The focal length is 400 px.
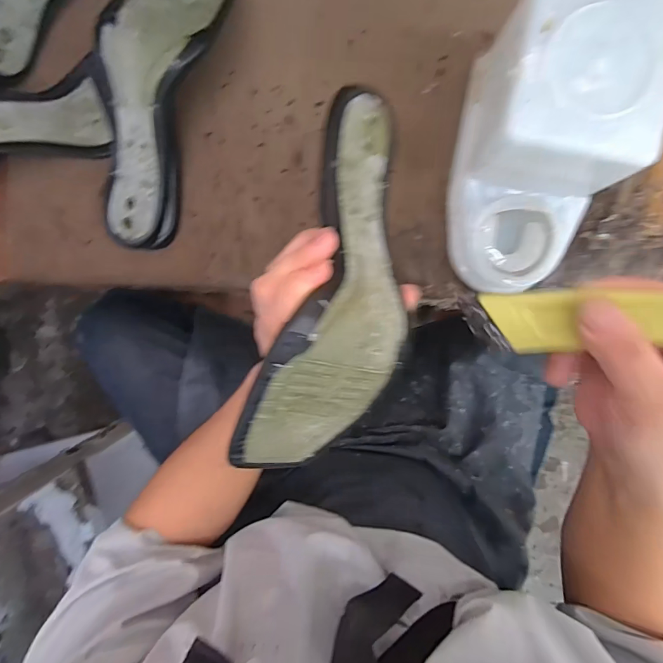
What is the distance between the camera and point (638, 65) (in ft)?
0.767

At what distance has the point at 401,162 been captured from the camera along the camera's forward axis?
359mm

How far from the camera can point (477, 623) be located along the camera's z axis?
253 millimetres

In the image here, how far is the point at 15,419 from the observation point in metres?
1.185

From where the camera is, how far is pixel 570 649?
0.839ft

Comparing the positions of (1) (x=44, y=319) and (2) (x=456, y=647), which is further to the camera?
(1) (x=44, y=319)

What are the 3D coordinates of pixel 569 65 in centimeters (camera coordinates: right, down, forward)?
(14.5, -16.3, 23.6)

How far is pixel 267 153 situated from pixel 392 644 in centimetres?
39.6

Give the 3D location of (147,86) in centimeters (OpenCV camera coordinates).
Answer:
(-14.7, -19.7, 31.8)

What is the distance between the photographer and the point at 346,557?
0.312 meters

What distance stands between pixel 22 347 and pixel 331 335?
123.9 centimetres

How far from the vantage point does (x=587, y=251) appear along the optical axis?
0.359 meters

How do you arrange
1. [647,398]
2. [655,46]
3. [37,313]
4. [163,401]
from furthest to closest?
[37,313] → [163,401] → [655,46] → [647,398]

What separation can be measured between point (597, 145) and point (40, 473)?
773mm

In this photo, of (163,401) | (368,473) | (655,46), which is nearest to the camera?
(655,46)

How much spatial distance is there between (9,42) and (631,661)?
0.678 m

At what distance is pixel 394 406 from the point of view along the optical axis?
21.83 inches

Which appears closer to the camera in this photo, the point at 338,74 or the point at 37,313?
the point at 338,74

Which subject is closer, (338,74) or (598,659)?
(598,659)

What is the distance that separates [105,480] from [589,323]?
0.788 metres

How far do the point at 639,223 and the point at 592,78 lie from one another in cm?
17.6

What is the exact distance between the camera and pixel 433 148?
0.356m

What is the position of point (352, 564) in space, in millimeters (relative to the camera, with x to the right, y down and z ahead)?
(16, 175, 308)
